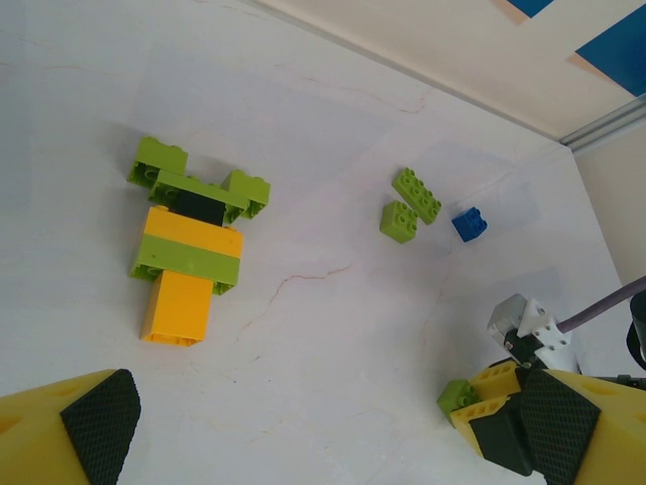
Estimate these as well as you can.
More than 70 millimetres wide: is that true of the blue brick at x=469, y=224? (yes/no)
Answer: no
